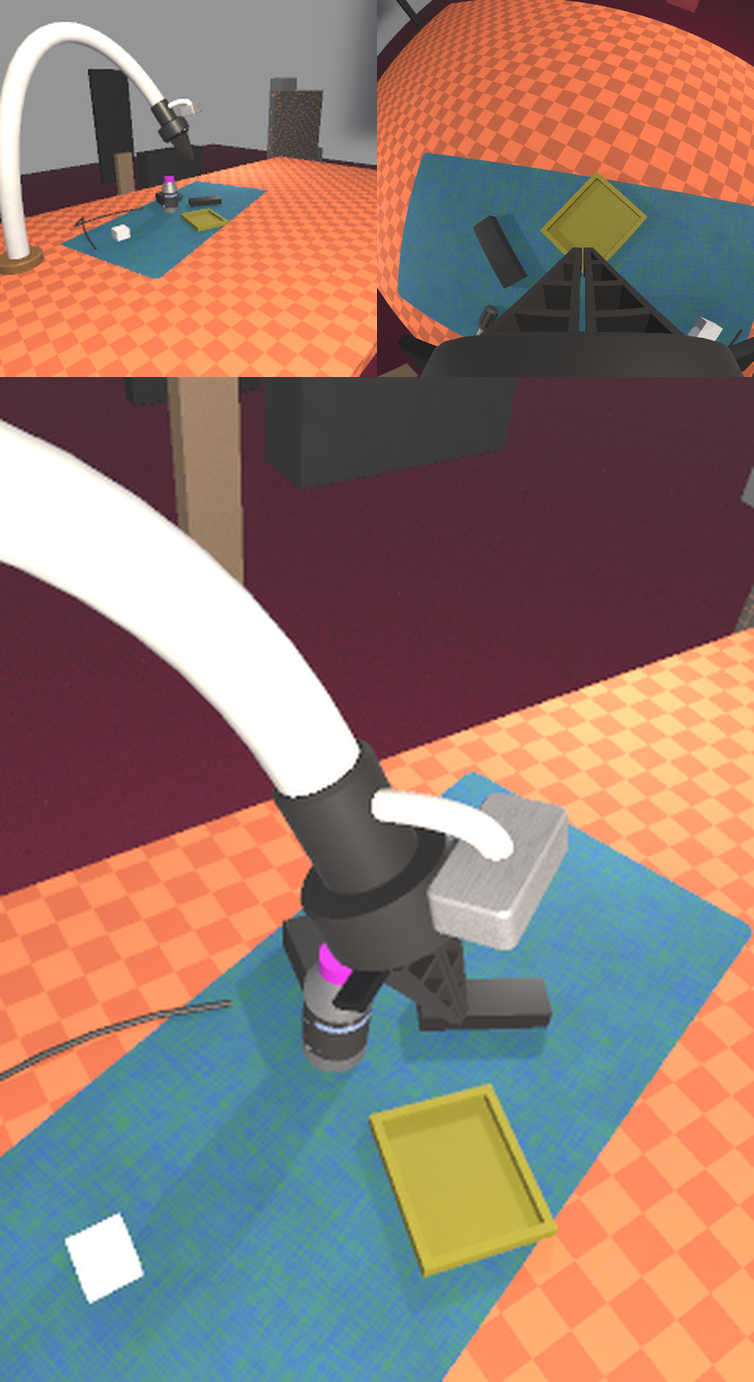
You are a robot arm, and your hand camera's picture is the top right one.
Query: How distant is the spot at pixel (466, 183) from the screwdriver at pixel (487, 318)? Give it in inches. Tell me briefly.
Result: Roughly 8.4 inches.
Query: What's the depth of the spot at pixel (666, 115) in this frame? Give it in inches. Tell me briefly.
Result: 11.8 inches from the camera.
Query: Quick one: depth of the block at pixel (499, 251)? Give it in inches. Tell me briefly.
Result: Depth: 10.9 inches.
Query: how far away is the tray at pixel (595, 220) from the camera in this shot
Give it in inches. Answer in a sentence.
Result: Its depth is about 11.0 inches.
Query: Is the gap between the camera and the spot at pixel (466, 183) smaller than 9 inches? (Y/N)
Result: N
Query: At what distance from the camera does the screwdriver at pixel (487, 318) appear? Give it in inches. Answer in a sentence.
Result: Its depth is about 10.1 inches.
